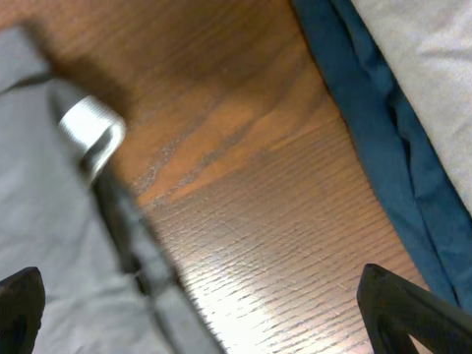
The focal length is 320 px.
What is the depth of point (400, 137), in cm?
19.4
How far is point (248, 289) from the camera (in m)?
0.216
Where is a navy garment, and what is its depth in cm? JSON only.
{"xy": [414, 191], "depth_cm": 19.3}
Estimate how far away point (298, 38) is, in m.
0.202
